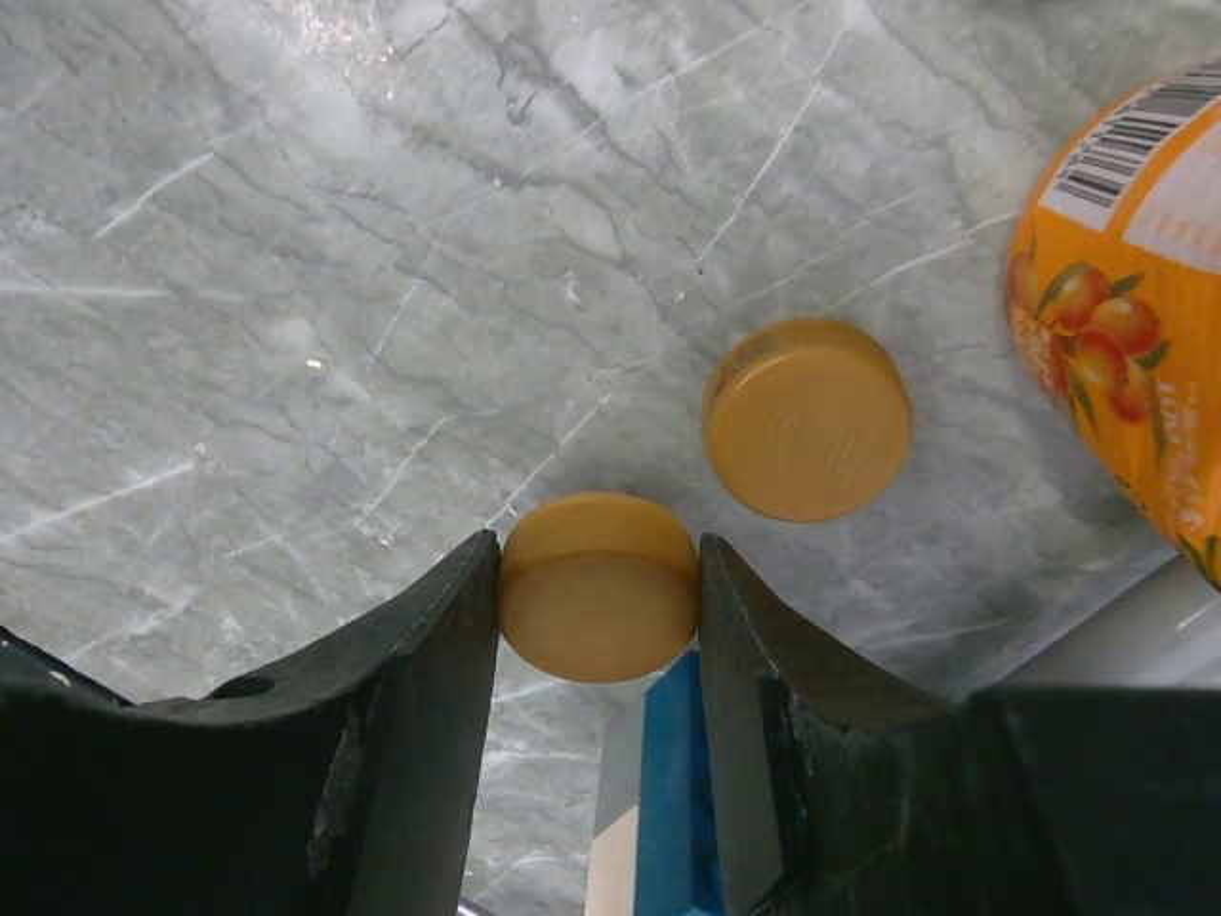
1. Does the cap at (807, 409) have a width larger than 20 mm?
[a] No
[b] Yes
[b] Yes
